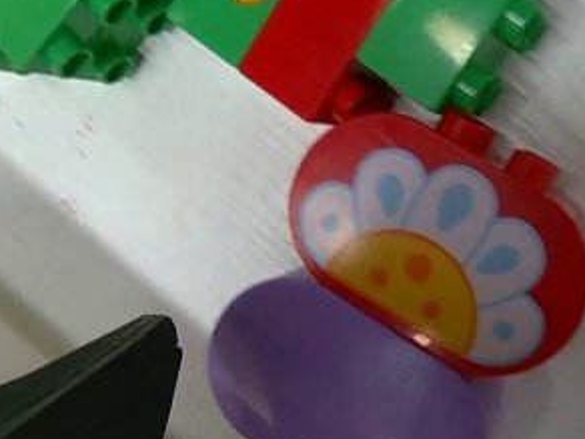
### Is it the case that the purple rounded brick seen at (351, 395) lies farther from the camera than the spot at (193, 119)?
No

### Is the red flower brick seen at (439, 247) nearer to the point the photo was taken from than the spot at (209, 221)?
Yes

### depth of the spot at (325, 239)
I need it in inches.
About 6.3in

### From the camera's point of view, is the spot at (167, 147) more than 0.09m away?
Yes

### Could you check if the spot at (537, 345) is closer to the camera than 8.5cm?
No

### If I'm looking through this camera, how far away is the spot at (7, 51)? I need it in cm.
About 18.5cm

